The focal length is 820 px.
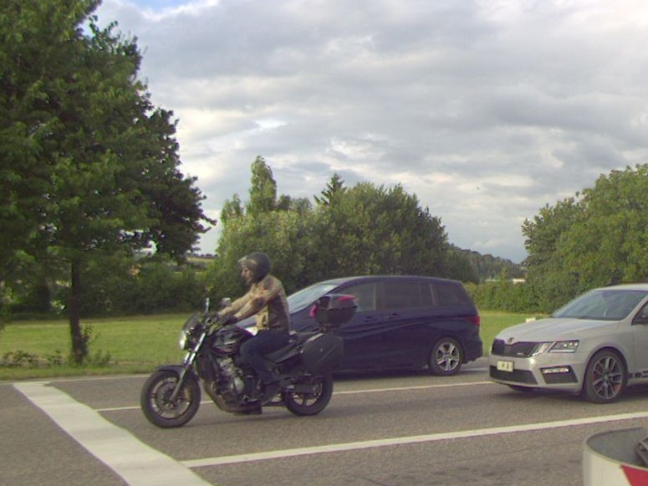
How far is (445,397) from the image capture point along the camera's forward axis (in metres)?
9.36

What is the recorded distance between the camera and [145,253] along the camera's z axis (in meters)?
18.9

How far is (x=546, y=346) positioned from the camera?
31.3ft

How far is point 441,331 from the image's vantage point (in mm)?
13215

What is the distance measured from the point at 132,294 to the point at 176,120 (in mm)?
55229

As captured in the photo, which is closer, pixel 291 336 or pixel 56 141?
pixel 291 336

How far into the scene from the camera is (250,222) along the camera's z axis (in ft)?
263

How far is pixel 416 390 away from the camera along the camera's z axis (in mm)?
10312

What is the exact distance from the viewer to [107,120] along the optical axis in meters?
18.3

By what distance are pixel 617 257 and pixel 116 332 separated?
43100mm

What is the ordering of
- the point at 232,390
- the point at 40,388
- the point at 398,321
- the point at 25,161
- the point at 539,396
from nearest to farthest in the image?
the point at 232,390 → the point at 539,396 → the point at 40,388 → the point at 398,321 → the point at 25,161

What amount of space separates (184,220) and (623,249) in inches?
2157

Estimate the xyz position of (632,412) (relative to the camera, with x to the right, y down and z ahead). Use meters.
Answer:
(3.21, 1.69, 8.21)

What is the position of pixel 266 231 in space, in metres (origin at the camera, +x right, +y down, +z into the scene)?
(-5.37, -1.07, 81.05)

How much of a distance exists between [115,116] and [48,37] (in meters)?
2.27

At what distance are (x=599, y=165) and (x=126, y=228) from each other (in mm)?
63075

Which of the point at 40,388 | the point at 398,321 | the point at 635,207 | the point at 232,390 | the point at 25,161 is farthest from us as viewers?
the point at 635,207

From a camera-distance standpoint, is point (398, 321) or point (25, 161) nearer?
point (398, 321)

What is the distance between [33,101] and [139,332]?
2778 cm

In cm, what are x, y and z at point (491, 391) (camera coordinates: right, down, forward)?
(206, 174, 989)

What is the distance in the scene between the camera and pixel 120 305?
75319 millimetres

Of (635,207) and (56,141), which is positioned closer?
(56,141)

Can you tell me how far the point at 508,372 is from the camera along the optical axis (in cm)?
992
